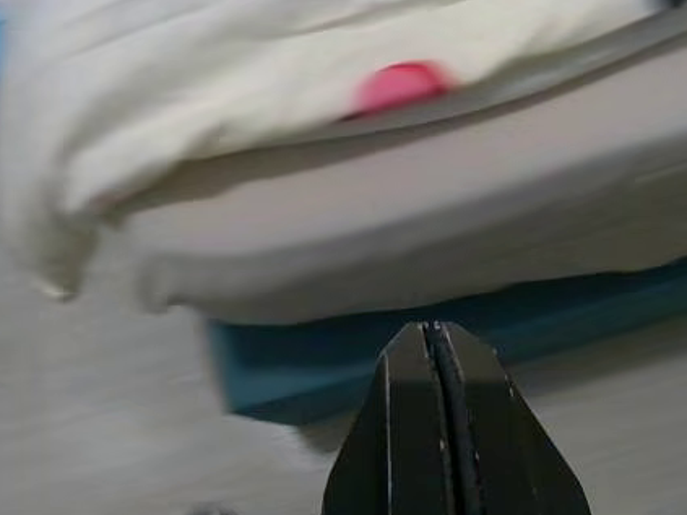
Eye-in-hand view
In the real scene, the point at (98, 410) and the point at (684, 106) are separated by 75.7cm, point to point.
The point at (570, 117) lies at roughly 37.6cm from the camera.
distance from the point at (580, 189) to the point at (609, 125) is roughly 3.9cm
From the viewpoint of this photo, the point at (210, 108) is 38.8cm away.
From the viewpoint of this photo, the point at (580, 189) is 38.8cm away.
In camera coordinates, the point at (98, 410) has a depth of 86.3cm.
